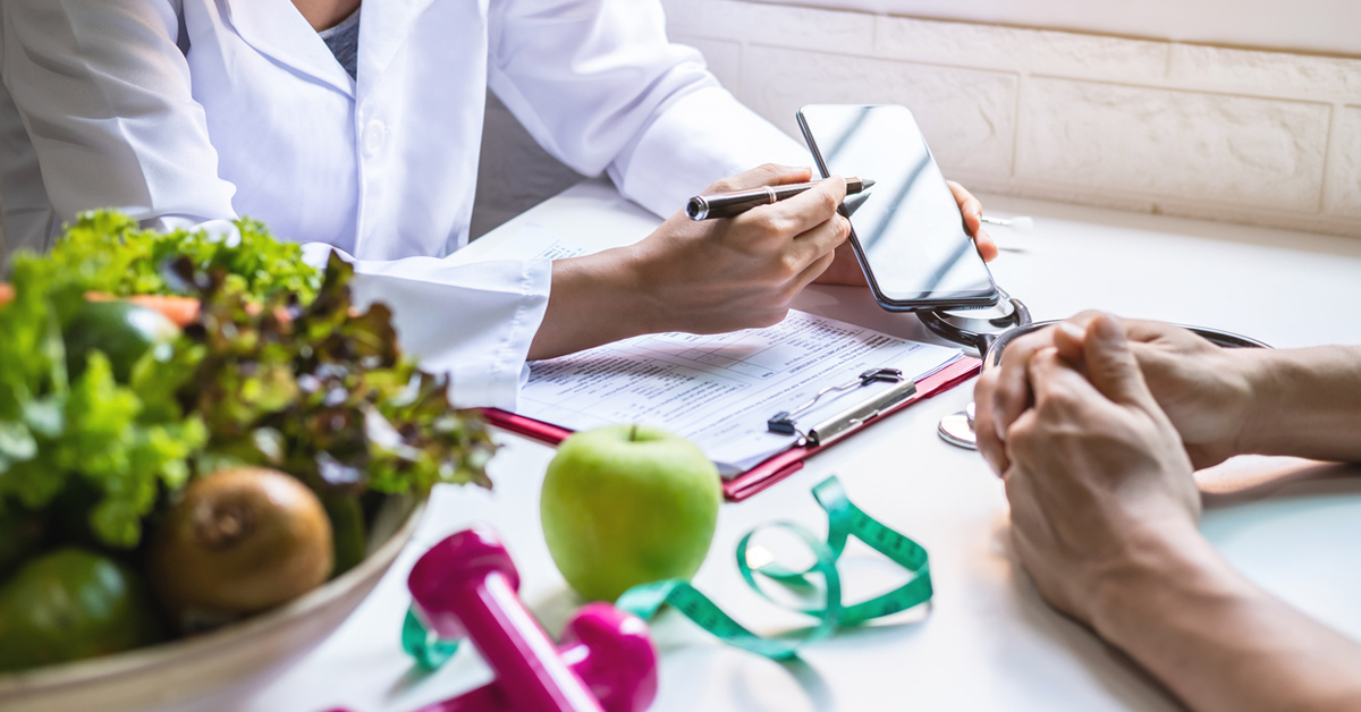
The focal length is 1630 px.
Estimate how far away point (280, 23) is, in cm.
107.2
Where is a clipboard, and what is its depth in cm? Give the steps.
Pixel: (780, 459)
Edges: (490, 422), (975, 373)
Apparent span = √((975 - 490)² + (422 - 373)²) = 487 px
Actual span ≈ 25.8 cm
Distance from the camera = focal length · actual span / apparent span = 1630 · 25.8 / 487 = 86.4 cm
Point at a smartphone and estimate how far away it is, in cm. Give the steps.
Pixel: (898, 208)
Edges: (836, 103), (955, 305)
Apparent span = √((955 - 836)² + (305 - 103)²) = 234 px
Actual span ≈ 15.2 cm
Distance from the camera = focal length · actual span / apparent span = 1630 · 15.2 / 234 = 105.9 cm
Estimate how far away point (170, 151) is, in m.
0.963
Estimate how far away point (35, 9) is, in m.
0.969
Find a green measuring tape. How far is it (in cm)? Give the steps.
Pixel: (769, 570)
Edges: (410, 652), (924, 554)
Apparent span = √((924 - 410)² + (652 - 554)²) = 523 px
Actual span ≈ 22.9 cm
Distance from the camera = focal length · actual span / apparent span = 1630 · 22.9 / 523 = 71.4 cm
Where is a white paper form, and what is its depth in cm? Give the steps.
Pixel: (712, 374)
Edges: (532, 363), (957, 358)
Apparent span = √((957 - 532)² + (363 - 358)²) = 425 px
Actual span ≈ 24.5 cm
Distance from the camera = focal length · actual span / apparent span = 1630 · 24.5 / 425 = 94.0 cm
